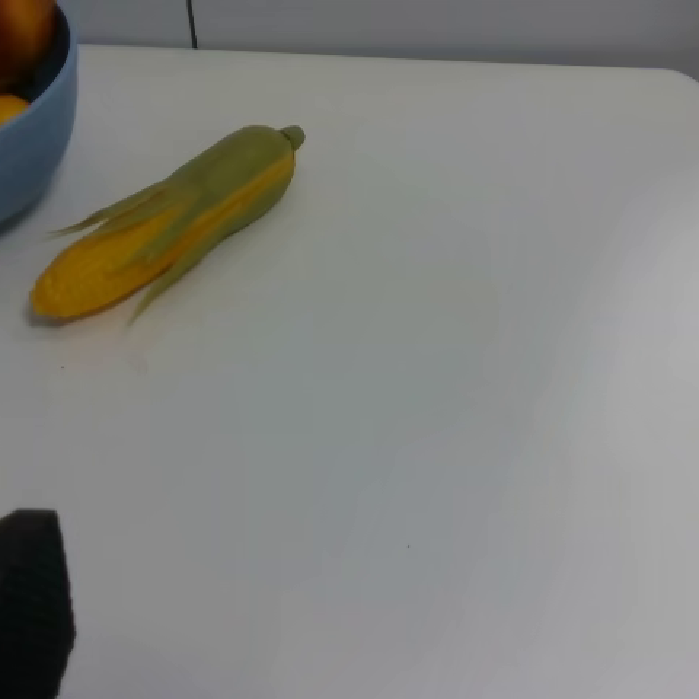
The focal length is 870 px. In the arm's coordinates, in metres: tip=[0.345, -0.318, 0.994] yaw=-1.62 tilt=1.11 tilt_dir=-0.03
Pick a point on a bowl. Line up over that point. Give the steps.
Bowl: pixel (8, 166)
Going straight down, the gripper lands: below the image
Error right in the image: about -0.222 m
Error up in the image: about 0.335 m
Image right, in the arm's axes = (cos(yaw), sin(yaw)) = (cos(-1.62), sin(-1.62)) = (-0.049, -0.999)
Image up, in the arm's axes = (-sin(yaw), cos(yaw)) = (0.999, -0.049)
Move = error right * image right + error up * image up = -0.222 * (-0.049, -0.999) + 0.335 * (0.999, -0.049) = (0.346, 0.205) m
Goal = tip + move = (0.345, -0.318) + (0.346, 0.205) = (0.691, -0.113) m
Distance to move = sqrt(0.346^2 + 0.205^2) = 0.402 m
Lined up before the move (within 0.02 m)? 0.402 >= 0.02, so no
